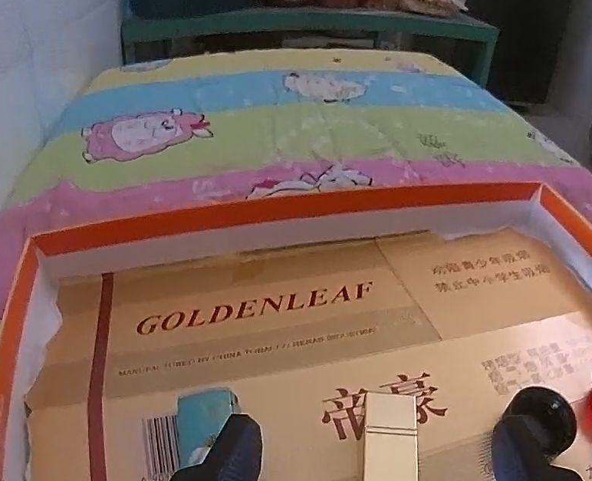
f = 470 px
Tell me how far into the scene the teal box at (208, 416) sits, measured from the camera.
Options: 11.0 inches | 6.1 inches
6.1 inches

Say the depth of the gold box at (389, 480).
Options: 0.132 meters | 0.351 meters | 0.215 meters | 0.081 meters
0.132 meters

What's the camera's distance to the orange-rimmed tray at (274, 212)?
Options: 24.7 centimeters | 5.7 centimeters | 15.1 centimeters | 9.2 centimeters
24.7 centimeters

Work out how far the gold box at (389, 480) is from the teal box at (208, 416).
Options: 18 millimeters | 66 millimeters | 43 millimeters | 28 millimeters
66 millimeters

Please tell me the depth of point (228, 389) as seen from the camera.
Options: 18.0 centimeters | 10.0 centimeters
18.0 centimeters

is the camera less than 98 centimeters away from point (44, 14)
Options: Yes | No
Yes

